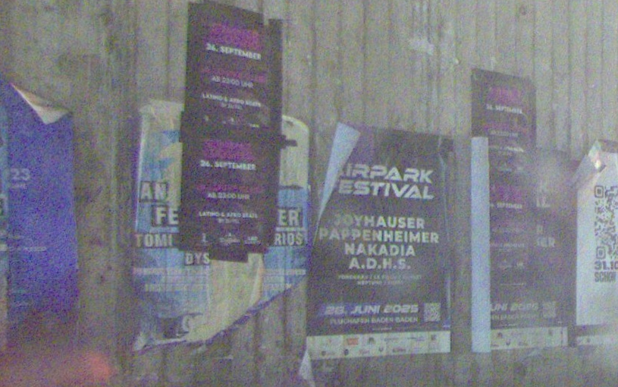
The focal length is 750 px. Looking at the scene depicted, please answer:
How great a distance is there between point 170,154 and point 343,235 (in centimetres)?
66

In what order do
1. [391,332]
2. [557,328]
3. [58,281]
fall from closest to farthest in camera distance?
1. [58,281]
2. [391,332]
3. [557,328]

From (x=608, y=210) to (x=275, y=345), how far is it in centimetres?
166

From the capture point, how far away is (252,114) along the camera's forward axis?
8.98ft

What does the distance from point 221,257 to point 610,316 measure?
179cm

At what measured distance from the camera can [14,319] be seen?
2.45 meters

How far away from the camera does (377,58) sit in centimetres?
291

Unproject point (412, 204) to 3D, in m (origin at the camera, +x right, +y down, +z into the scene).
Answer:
(0.41, 0.04, 2.91)

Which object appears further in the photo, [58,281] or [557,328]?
[557,328]

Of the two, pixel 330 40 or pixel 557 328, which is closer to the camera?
pixel 330 40

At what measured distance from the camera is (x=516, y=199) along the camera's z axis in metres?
3.10

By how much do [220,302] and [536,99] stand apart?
1.58 m

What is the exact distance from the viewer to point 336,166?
9.30ft

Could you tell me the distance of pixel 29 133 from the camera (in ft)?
8.41

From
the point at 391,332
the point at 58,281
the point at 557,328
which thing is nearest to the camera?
the point at 58,281

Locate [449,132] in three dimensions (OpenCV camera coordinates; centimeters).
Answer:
(57, -24, 301)

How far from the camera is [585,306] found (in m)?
3.19

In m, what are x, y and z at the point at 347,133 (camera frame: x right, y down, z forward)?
(0.15, -0.21, 2.86)

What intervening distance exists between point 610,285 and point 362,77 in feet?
4.79

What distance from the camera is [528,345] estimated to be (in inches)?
120

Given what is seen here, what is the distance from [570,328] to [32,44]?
2.30 meters

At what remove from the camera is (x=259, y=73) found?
2714 millimetres

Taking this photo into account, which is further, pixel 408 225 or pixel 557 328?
pixel 557 328
